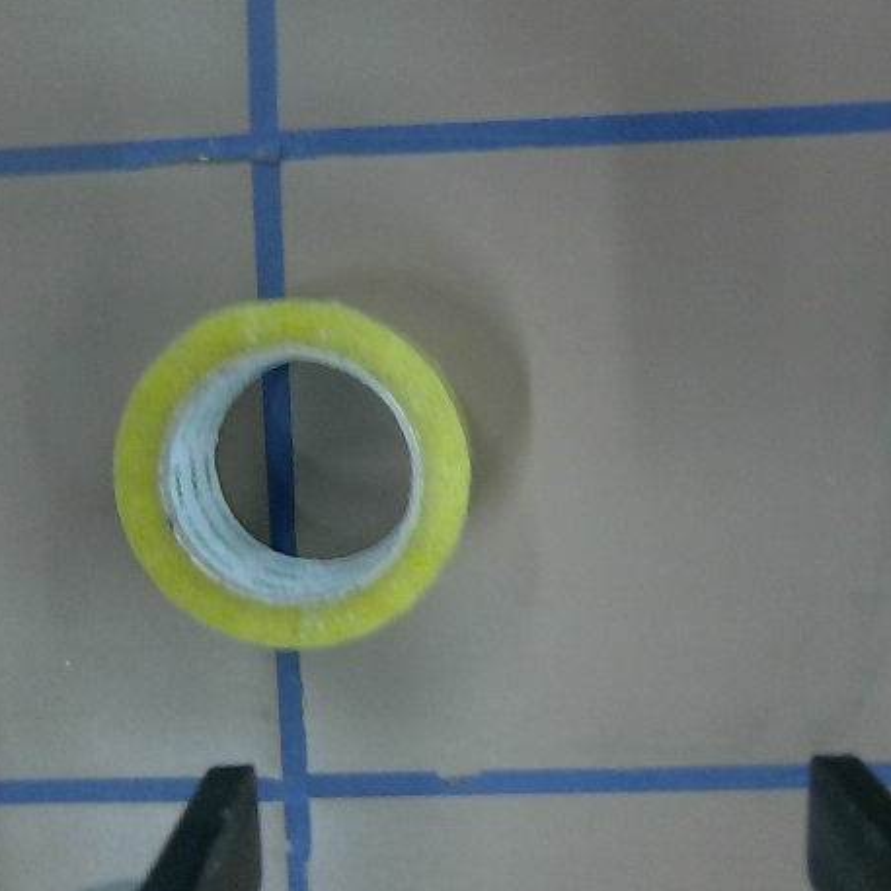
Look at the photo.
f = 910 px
Prompt: Does the tape @ (264, 595) surpass 0.087 metres in width? Write 1 for yes and 0 for no.
Response: 1

